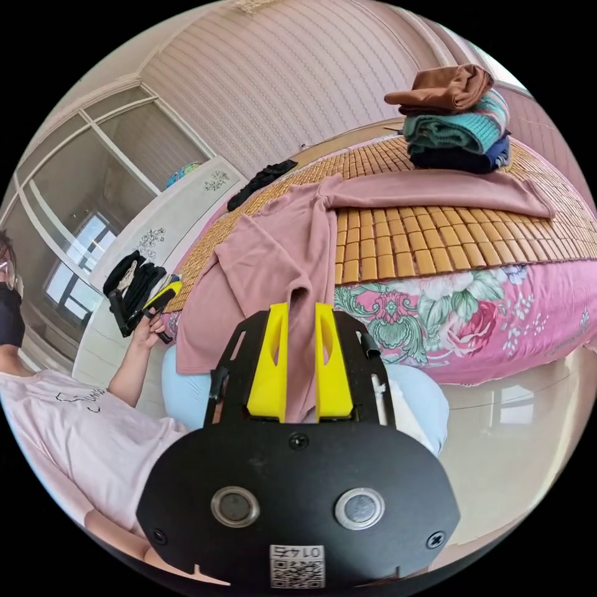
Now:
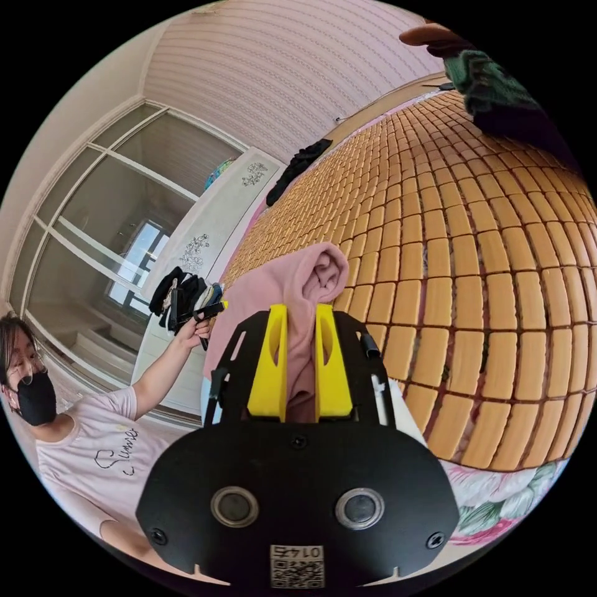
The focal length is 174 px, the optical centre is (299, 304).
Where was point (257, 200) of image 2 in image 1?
[216, 205]
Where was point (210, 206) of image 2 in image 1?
[171, 203]
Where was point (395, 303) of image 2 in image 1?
[359, 237]
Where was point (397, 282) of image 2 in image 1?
[358, 230]
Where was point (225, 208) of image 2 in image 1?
[184, 207]
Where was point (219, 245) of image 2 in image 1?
[174, 241]
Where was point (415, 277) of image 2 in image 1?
[368, 227]
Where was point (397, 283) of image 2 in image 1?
[358, 230]
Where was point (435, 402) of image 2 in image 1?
[391, 262]
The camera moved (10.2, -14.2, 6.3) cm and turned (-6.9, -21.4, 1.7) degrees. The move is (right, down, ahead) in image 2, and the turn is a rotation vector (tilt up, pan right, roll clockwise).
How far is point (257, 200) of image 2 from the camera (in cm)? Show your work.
Same point in image 1: (216, 205)
Lens distortion: too large to triangulate
Depth by eye ≈ 145.3 cm
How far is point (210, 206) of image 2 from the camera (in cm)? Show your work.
Same point in image 1: (171, 203)
Lens distortion: too large to triangulate
Depth by eye ≈ 124.7 cm
